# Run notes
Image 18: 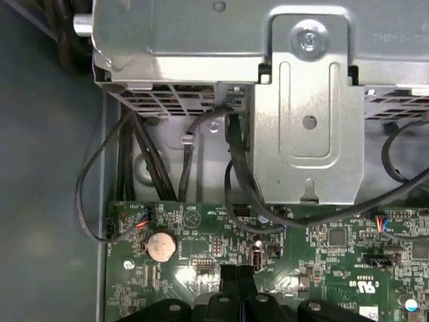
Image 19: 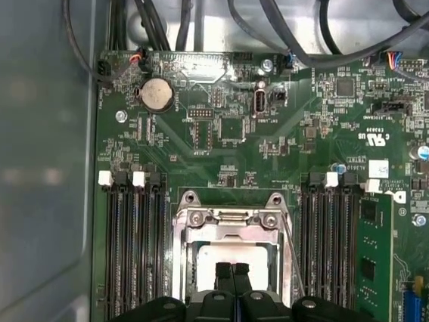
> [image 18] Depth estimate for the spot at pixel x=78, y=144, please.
17.3 cm
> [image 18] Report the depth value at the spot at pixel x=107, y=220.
20.5 cm
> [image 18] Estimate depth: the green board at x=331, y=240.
20.9 cm
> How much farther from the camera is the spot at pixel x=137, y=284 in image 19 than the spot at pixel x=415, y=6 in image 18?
6.0 cm
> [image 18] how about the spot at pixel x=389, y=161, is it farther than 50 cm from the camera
no
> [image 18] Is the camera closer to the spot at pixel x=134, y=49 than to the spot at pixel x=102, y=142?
yes
